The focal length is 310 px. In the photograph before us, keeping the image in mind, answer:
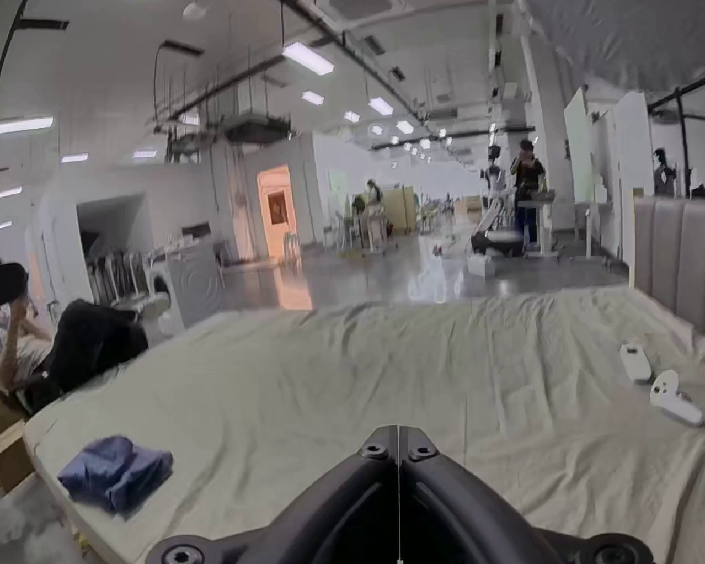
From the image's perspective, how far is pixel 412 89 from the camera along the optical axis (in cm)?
732.7

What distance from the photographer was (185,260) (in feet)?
8.857

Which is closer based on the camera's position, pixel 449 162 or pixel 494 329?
pixel 494 329

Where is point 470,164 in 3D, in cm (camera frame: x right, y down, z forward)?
(278.8, -291.6, 692.5)

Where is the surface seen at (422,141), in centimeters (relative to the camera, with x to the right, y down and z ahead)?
(162.5, -346.6, 704.0)

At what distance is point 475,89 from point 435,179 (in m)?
2.705

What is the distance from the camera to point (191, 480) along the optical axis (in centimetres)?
44.2

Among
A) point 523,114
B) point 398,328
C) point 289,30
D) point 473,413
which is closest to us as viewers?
point 473,413

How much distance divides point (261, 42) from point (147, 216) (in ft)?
15.162

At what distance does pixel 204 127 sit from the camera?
6.786 meters

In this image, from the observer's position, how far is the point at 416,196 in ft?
23.667

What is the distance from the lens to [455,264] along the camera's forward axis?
3.942 m

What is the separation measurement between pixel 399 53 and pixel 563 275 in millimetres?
7018

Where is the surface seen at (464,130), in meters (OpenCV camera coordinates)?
(2.730, -3.903, 7.031)

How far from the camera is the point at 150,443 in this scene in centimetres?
55.6

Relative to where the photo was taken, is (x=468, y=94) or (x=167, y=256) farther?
(x=468, y=94)

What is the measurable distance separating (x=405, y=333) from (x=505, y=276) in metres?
2.542

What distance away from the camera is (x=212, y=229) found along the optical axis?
7.910 m

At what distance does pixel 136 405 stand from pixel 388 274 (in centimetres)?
366.0

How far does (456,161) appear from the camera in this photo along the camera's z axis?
686.7 cm

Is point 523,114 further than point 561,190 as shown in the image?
Yes

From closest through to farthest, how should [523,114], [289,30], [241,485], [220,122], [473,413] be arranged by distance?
[241,485]
[473,413]
[289,30]
[523,114]
[220,122]

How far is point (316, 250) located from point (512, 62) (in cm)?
646.2
